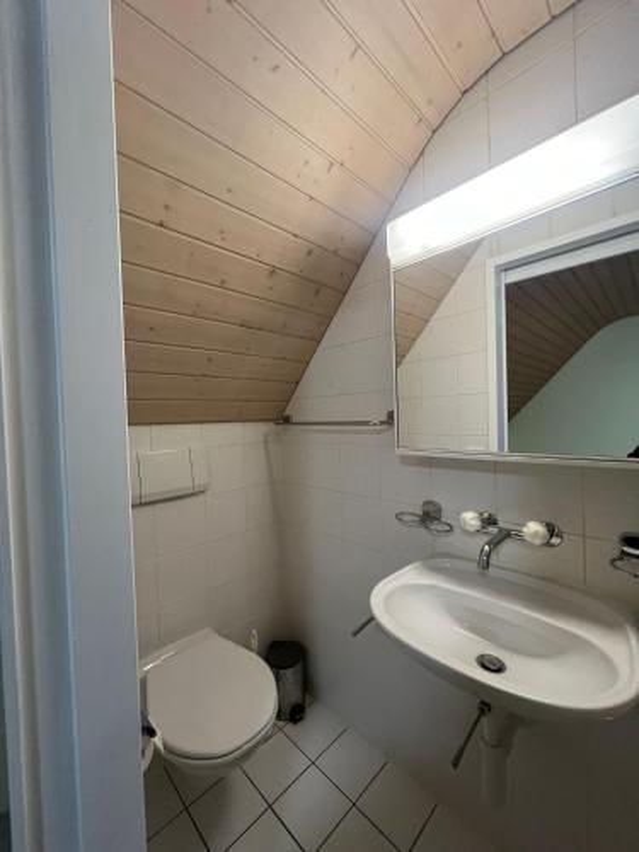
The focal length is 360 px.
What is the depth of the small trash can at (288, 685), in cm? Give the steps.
Edges: (284, 638), (288, 722)
Actual size ≈ 37.5 cm
Size in pixels = √((288 - 284)² + (722 - 638)²) = 84 px
Distance = focal length · actual size / size in pixels = 360 · 37.5 / 84 = 160.7 cm
